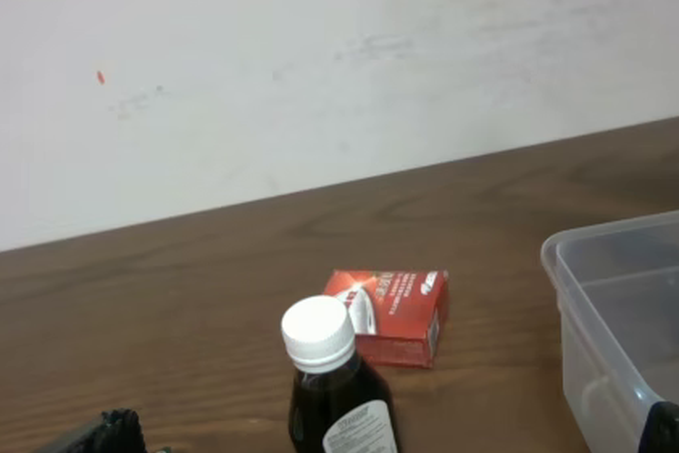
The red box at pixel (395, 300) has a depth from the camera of 0.350 m.
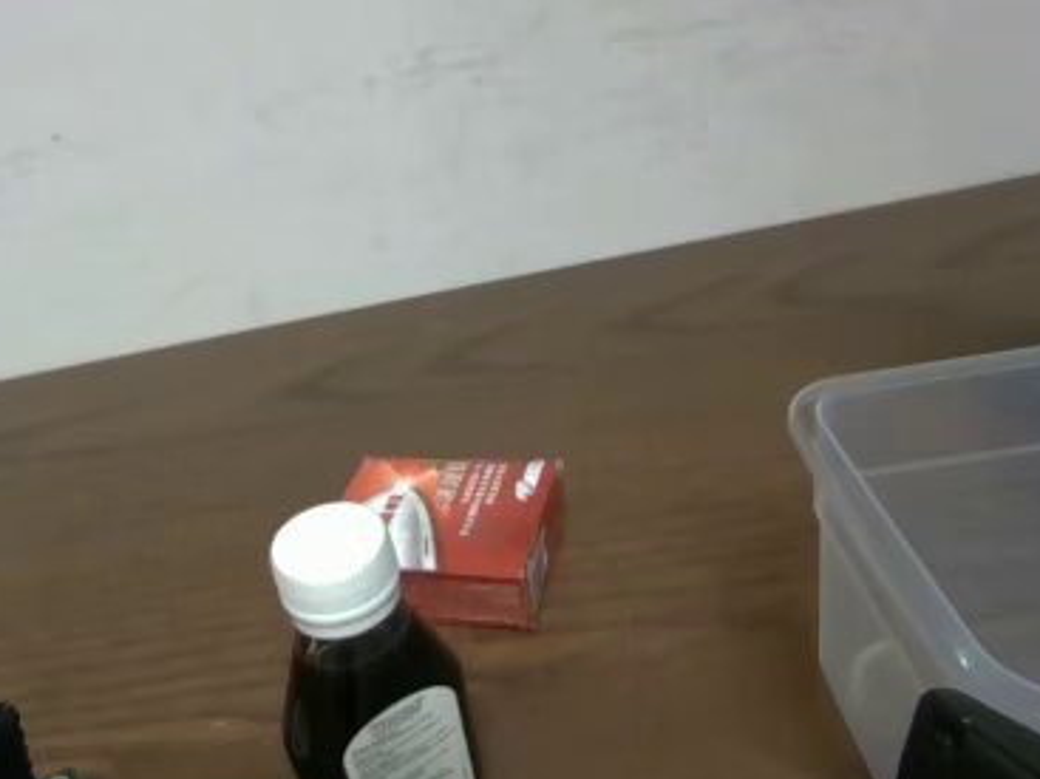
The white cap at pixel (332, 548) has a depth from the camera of 0.220 m.
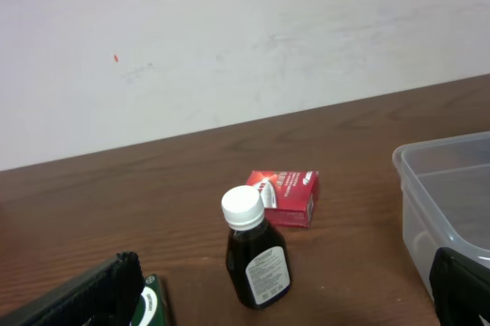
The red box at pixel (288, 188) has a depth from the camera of 0.350 m.
